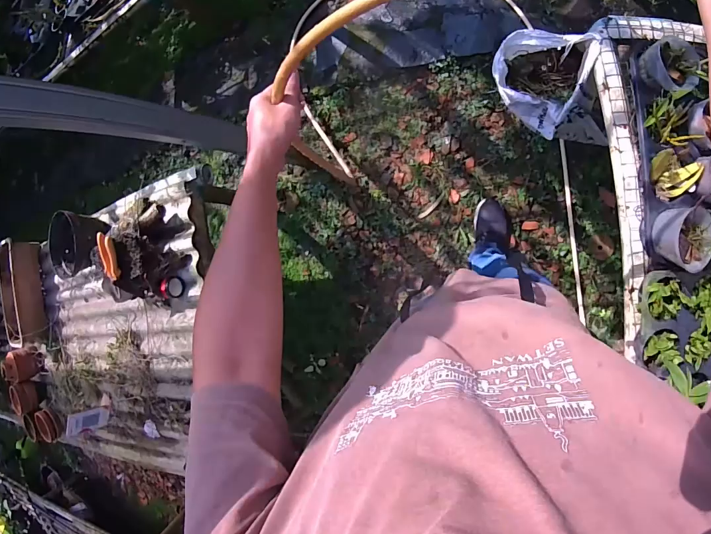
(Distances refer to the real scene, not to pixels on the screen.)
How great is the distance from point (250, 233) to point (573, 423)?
0.340m

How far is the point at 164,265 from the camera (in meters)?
1.001

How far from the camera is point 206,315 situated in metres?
0.369

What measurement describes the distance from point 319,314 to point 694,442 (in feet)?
4.668

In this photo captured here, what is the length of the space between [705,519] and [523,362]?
0.217m

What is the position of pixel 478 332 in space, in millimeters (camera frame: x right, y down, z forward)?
(126, 67, 402)

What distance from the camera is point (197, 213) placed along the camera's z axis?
3.391ft

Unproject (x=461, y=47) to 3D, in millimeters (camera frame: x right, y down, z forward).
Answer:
(329, -750, 1204)

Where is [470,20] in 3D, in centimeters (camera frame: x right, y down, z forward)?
(35.3, -85.0, 116.8)

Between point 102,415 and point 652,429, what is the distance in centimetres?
158.2

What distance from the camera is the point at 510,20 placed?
1.130m

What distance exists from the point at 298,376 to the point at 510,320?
1.305 m

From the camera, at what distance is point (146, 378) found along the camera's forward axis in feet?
3.660

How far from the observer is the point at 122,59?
165.1 centimetres

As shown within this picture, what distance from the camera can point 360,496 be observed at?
20.5 centimetres

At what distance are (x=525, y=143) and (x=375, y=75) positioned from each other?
568 mm

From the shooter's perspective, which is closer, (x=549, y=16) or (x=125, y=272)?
(x=125, y=272)

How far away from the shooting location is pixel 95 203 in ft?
6.052

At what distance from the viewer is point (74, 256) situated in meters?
1.007
